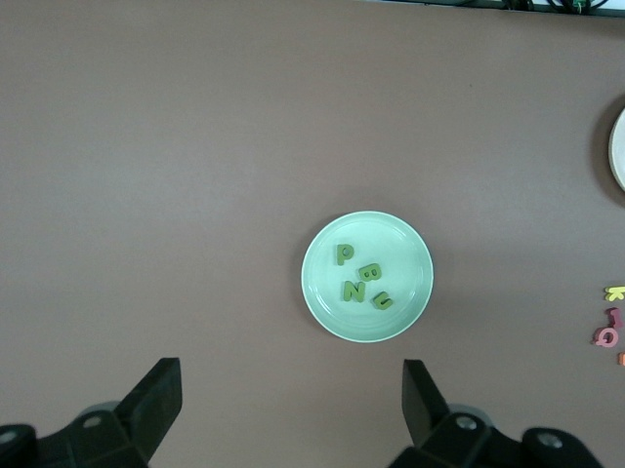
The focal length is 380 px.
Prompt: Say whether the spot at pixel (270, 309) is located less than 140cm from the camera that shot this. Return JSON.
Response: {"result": true}

